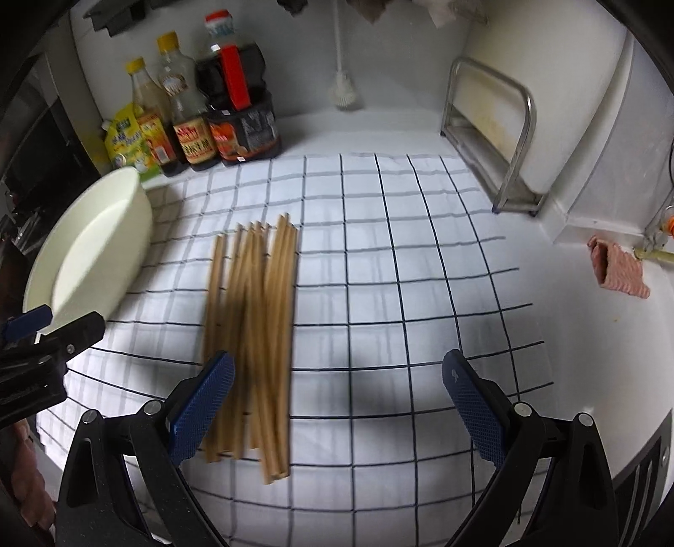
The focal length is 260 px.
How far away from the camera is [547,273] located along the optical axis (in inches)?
9.17

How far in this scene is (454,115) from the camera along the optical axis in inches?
13.92

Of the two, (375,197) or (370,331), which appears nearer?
(370,331)

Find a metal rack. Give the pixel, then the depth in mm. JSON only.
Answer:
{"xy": [493, 131], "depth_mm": 246}

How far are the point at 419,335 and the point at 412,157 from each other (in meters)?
0.249

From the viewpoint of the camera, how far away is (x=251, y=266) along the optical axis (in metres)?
0.252

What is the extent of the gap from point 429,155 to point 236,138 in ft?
0.895

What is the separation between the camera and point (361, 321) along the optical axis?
8.66 inches

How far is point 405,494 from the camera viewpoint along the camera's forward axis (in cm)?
14.2

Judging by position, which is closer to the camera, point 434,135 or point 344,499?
point 344,499

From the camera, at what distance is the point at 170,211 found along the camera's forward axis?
316mm

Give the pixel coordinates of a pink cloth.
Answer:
(619, 274)

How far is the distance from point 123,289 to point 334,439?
284 mm

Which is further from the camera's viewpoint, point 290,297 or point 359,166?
point 359,166

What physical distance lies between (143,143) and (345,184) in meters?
0.412

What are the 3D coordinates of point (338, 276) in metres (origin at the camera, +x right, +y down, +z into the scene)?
(0.000, -0.010, 0.243)

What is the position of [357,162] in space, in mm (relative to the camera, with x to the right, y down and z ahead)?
(25, -164, 311)

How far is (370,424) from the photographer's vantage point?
17.5 cm

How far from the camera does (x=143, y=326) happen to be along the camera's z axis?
0.224m
